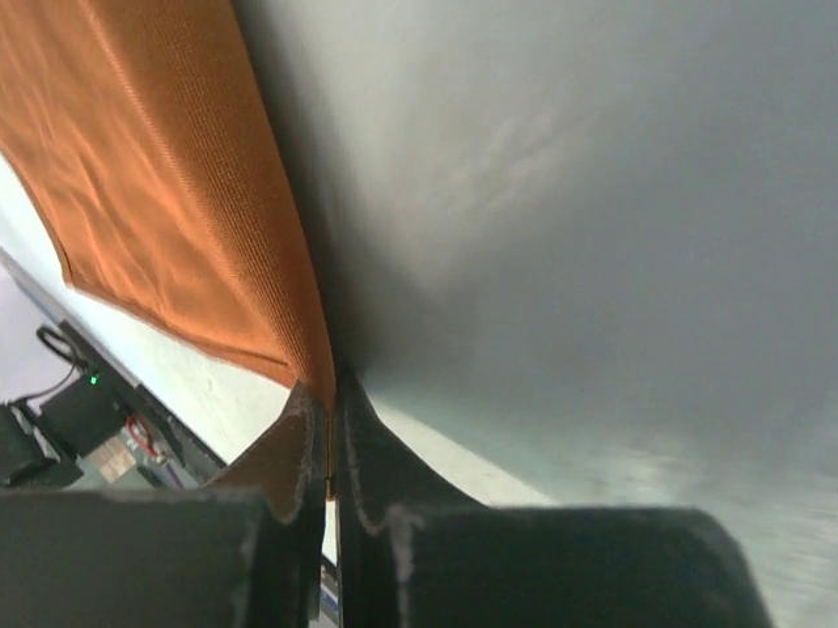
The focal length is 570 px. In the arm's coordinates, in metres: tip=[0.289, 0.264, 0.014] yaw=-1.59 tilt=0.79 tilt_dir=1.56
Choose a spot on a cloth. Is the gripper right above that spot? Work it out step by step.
Cloth: at (53, 88)
Where the gripper would land: (335, 374)
Gap right in the image ≈ -0.120 m
Gap up in the image ≈ 0.036 m
Image right, in the arm's axes = (cos(yaw), sin(yaw)) = (cos(-1.59), sin(-1.59)) = (-0.019, -1.000)
Image up, in the arm's axes = (-sin(yaw), cos(yaw)) = (1.000, -0.019)
Move = gap right × image right + gap up × image up = -0.120 × (-0.019, -1.000) + 0.036 × (1.000, -0.019) = (0.038, 0.119) m
Target = tip + move = (0.289, 0.264) + (0.038, 0.119) = (0.327, 0.383) m
Length of the move = √(0.038² + 0.119²) = 0.125 m
Lined up (within 0.02 m)? 0.125 ≥ 0.02, so no
